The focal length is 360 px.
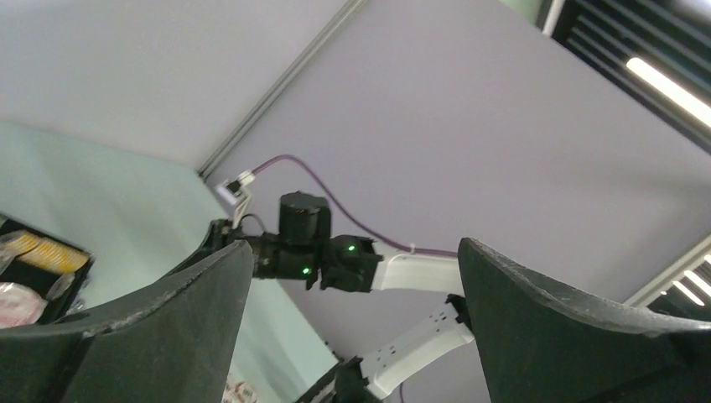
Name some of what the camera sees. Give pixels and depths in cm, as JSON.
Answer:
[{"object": "case", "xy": [40, 274], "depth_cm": 46.7}]

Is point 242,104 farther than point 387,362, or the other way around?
point 242,104

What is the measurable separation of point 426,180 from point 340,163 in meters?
0.245

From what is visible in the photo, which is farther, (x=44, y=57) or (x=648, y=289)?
(x=648, y=289)

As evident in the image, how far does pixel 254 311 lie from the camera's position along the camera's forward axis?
786 millimetres

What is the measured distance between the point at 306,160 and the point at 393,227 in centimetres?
32.0

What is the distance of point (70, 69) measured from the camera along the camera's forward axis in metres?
0.666

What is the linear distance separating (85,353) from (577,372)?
0.087 metres

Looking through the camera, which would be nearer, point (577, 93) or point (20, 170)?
point (20, 170)

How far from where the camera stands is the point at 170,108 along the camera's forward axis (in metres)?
0.881

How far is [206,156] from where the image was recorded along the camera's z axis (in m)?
1.104

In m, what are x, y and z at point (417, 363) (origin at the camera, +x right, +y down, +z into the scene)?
(0.096, 0.260, 0.579)

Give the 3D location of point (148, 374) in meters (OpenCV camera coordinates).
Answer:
(-0.044, 0.036, 0.075)

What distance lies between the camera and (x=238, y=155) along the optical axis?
112.1cm

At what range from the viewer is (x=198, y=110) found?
37.32 inches

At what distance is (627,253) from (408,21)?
0.789m

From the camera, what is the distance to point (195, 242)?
2.671 feet

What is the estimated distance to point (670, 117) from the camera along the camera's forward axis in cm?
214.6
